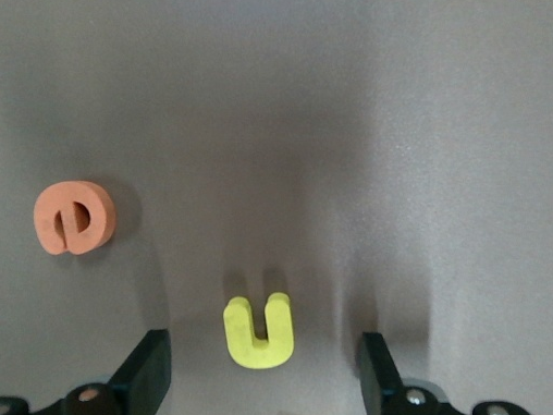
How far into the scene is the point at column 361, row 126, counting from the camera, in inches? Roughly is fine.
6
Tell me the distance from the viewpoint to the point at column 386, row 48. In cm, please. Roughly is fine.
14
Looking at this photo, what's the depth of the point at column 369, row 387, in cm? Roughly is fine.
14
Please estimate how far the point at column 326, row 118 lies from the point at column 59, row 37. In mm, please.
95
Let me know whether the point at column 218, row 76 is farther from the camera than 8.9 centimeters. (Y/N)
Y
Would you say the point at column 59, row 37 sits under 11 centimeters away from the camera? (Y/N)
N
